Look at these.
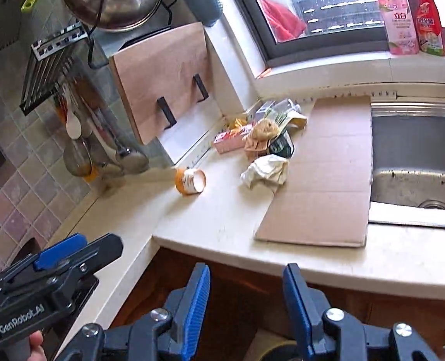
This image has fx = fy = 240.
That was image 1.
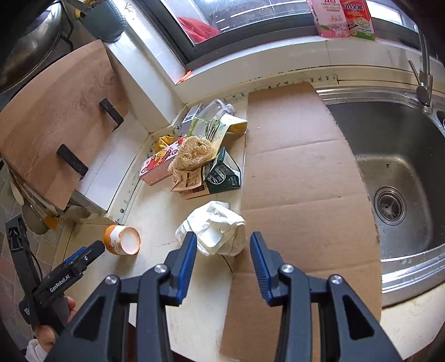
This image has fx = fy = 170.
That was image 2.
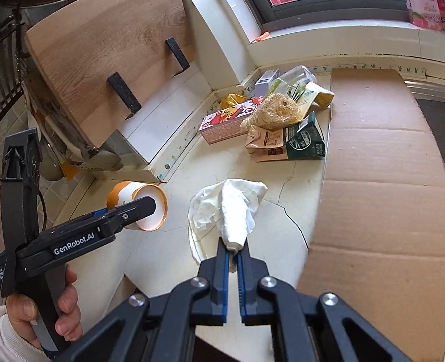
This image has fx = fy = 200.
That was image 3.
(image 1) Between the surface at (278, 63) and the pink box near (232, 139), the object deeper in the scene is the surface at (278, 63).
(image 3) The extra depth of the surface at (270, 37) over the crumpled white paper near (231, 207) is 26.2 cm.
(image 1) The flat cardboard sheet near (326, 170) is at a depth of 38.5 cm.
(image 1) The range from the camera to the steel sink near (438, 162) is 44.0 cm.
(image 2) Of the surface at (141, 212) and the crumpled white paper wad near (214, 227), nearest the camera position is the crumpled white paper wad near (214, 227).
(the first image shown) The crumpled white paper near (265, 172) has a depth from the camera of 41.5 cm.
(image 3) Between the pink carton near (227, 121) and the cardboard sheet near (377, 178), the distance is 25.3 cm.
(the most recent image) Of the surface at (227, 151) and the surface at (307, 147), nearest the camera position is the surface at (307, 147).
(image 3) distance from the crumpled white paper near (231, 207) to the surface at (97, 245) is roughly 9.7 cm
